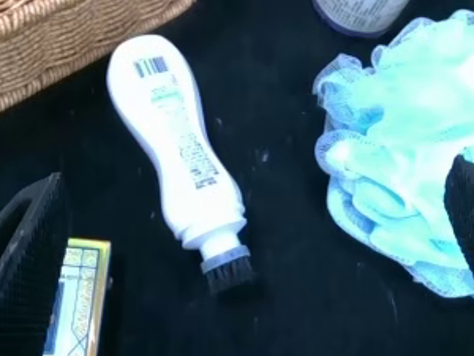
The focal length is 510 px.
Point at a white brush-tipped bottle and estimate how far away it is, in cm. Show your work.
Position in the image: (150, 78)
Endpoints: (133, 40), (232, 285)
Apparent size = sqrt((232 - 133)**2 + (285 - 40)**2) = 264 px
Physical size ~ 14.6 cm
Depth = focal length * physical size / apparent size = 510 * 14.6 / 264 = 28.2 cm
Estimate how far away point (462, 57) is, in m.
0.246
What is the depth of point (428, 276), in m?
0.269
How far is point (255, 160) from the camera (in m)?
0.313
